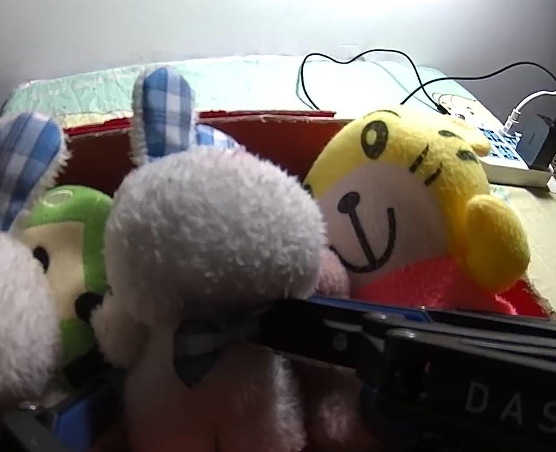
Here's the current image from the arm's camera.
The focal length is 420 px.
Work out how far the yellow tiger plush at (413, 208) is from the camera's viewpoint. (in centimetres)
17.7 centimetres
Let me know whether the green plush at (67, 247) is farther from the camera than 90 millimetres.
Yes
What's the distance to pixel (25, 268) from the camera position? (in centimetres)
11.5 centimetres
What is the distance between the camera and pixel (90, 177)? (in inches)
8.4 inches
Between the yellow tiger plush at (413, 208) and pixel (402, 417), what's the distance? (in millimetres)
116 millimetres
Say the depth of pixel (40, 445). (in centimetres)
6.5 centimetres
